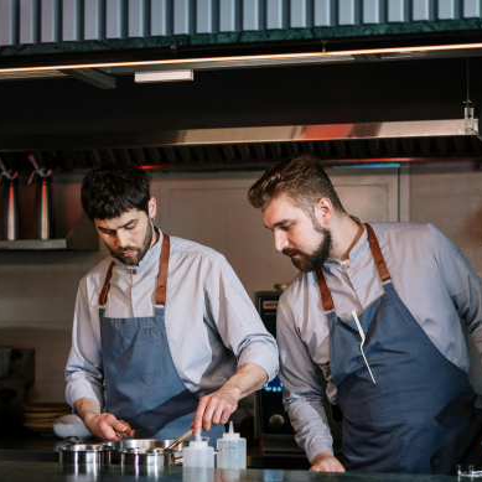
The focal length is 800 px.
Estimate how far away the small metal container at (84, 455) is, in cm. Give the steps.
Opposite edges: (59, 454), (110, 454)
Actual size ≈ 12.6 cm
Apparent size = 110 - 59 = 51 px
Distance = focal length * actual size / apparent size = 800 * 12.6 / 51 = 197.6 cm
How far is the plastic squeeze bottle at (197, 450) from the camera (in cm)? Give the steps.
Opposite edges: (199, 428), (199, 467)
Actual size ≈ 9.3 cm
Apparent size = 467 - 428 = 39 px
Distance = focal length * actual size / apparent size = 800 * 9.3 / 39 = 190.8 cm
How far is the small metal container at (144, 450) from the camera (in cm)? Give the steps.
Opposite edges: (102, 444), (186, 446)
Actual size ≈ 21.6 cm
Apparent size = sqrt((186 - 102)^2 + (446 - 444)^2) = 84 px
Distance = focal length * actual size / apparent size = 800 * 21.6 / 84 = 205.7 cm
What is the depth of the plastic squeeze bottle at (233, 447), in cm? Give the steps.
Opposite edges: (231, 421), (231, 468)
Actual size ≈ 11.5 cm
Apparent size = 468 - 421 = 47 px
Distance = focal length * actual size / apparent size = 800 * 11.5 / 47 = 195.7 cm
